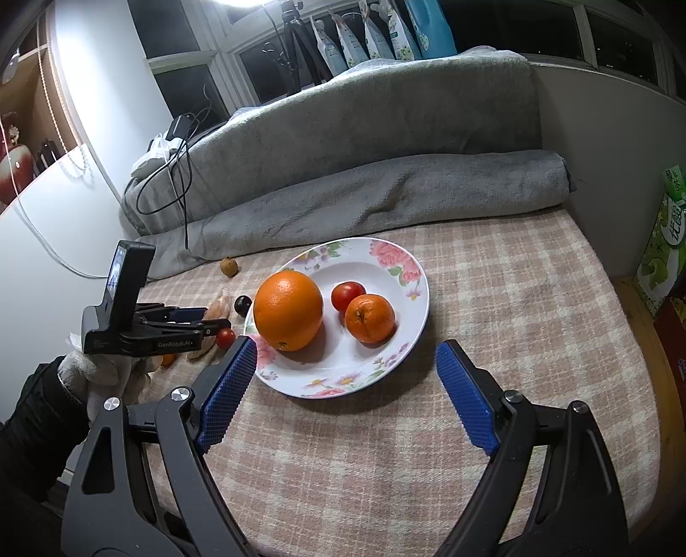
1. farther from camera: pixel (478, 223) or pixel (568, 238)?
Pixel (478, 223)
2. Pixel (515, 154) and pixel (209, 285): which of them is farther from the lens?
Pixel (209, 285)
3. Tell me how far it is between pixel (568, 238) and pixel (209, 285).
0.509 m
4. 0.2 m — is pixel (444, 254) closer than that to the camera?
No
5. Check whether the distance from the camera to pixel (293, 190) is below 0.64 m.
Yes
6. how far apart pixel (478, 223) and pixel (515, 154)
0.110 m
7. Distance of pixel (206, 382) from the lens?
0.078 m
